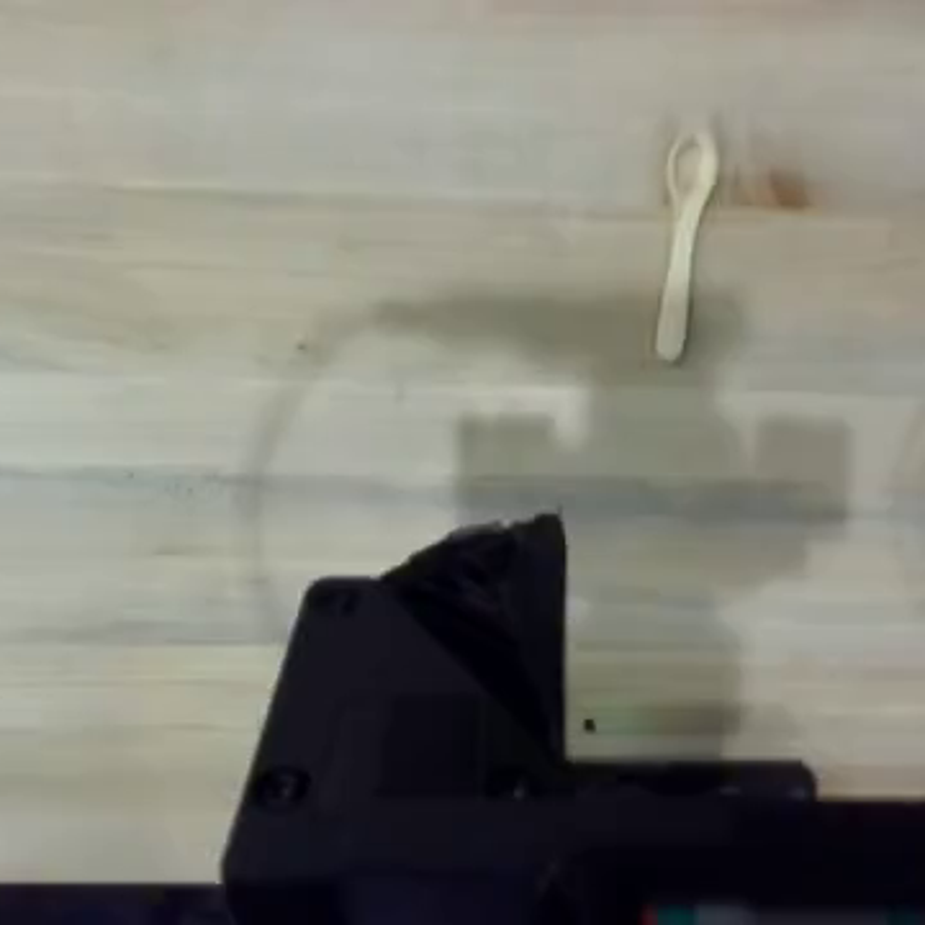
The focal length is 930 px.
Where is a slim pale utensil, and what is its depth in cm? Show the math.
Position in the image: (692, 158)
Opposite edges: (680, 359), (694, 133)
Size in pixels = √((694 − 680)² + (359 − 133)²) = 226 px
Real size ≈ 11.0 cm
Distance from the camera = focal length × real size ÷ size in pixels = 930 × 11.0 ÷ 226 = 45.3 cm
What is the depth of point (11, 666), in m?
0.477
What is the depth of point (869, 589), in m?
0.485
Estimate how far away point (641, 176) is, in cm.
45.9
